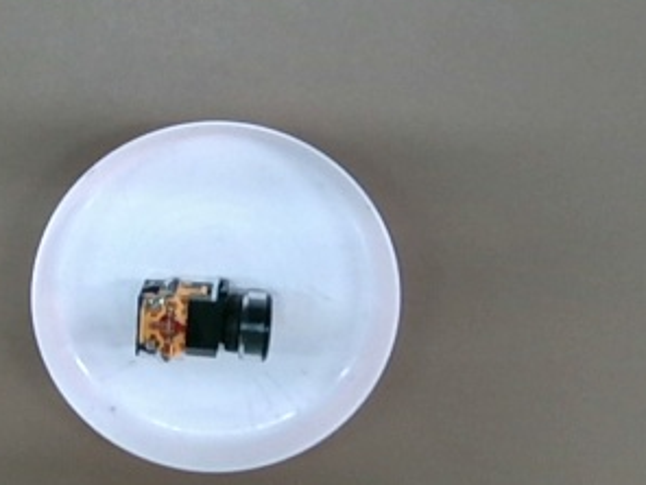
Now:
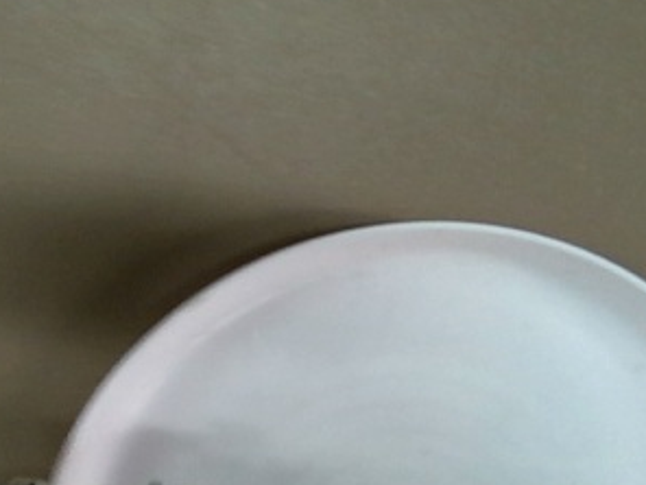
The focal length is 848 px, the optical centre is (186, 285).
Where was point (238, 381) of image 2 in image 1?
[123, 207]
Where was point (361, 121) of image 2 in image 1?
[170, 72]
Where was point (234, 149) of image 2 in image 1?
[109, 92]
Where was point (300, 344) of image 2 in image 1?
[150, 186]
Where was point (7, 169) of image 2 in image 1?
out of view
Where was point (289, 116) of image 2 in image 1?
[134, 73]
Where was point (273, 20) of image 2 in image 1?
[121, 26]
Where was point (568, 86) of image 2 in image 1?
[271, 45]
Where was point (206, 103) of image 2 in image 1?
[92, 70]
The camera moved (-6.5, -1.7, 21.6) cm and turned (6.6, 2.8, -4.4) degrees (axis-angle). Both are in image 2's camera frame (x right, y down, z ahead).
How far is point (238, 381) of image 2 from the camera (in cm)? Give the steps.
Match in image 1: (123, 207)
Lens distortion: small
Without the rotation = (123, 207) rotated by (-6.6, -2.8, 4.4) degrees = (84, 298)
Shift in x = 84 - 238 = -154 px
Pixels from centre = 84 - 186 = -102 px
Depth = (focal length · move right - pixels from centre · move ahead) / shift = (848 · (-6.5) - (-102) · 21.6) / (-154) = (-5512 - (-2203.2)) / (-154) = -3308.8 / (-154) = 21.5 cm
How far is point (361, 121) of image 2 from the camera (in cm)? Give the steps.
Match in image 1: (170, 72)
Lens distortion: small
Without the rotation = (170, 72) rotated by (-6.6, -2.8, 4.4) degrees = (142, 171)
Shift in x = 142 - 361 = -219 px
Pixels from centre = 142 - 186 = -44 px
Depth = (focal length · move right - pixels from centre · move ahead) / shift = (848 · (-6.5) - (-44) · 21.6) / (-219) = (-5512 - (-950.4)) / (-219) = -4561.6 / (-219) = 20.8 cm
